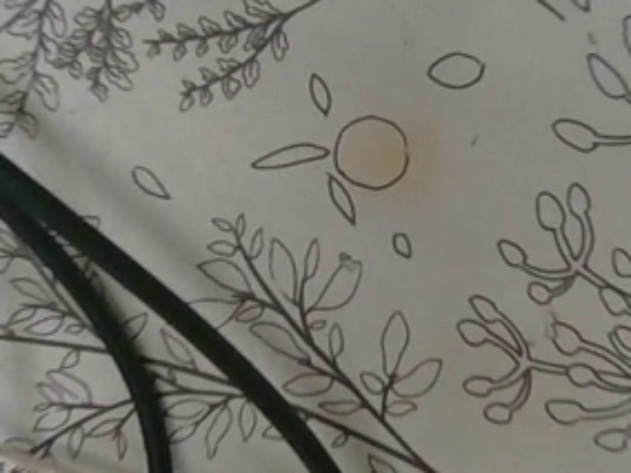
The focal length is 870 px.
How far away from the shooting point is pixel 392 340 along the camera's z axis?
10.8cm

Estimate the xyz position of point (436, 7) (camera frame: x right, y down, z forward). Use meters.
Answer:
(0.014, -0.027, 0.104)

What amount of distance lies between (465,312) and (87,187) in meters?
0.050

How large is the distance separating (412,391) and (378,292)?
0.013m

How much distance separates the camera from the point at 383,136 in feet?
0.347

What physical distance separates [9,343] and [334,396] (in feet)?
0.142

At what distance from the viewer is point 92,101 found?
108mm

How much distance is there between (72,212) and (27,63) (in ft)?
0.064

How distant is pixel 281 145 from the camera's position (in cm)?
10.7

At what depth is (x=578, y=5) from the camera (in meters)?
0.102

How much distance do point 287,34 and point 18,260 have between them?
0.045 m

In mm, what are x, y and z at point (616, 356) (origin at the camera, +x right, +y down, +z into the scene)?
(36, 15, 106)

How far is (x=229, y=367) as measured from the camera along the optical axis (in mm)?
109

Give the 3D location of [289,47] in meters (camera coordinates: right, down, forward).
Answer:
(-0.003, -0.023, 0.106)

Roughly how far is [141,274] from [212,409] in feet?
0.065

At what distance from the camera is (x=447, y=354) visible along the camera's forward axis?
0.352ft

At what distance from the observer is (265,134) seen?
107 millimetres

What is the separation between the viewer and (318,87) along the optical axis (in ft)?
0.347
